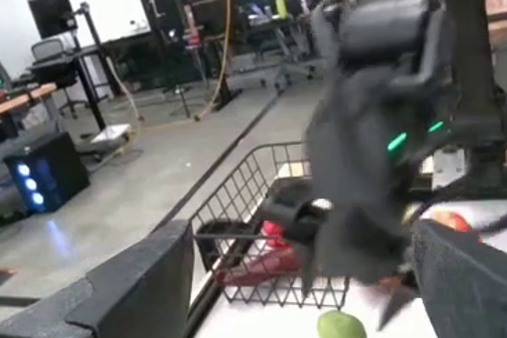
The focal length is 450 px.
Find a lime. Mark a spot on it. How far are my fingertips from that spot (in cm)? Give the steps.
Where the fingertips would meet: pixel (303, 242), depth ≈ 11.0 cm
Lime: pixel (341, 327), depth ≈ 47.1 cm
Forward = object depth − fingertip depth = 47.1 − 11.0 = 36.1 cm
Right of the fingertips ≈ 7.5 cm
Down from the fingertips ≈ 15.3 cm
Straight-line distance = √(forward² + right² + down²) = √(36.1² + 7.5² + 15.3²) = 39.9 cm
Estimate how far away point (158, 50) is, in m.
4.644
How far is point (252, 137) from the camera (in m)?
3.542
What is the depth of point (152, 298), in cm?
7.7
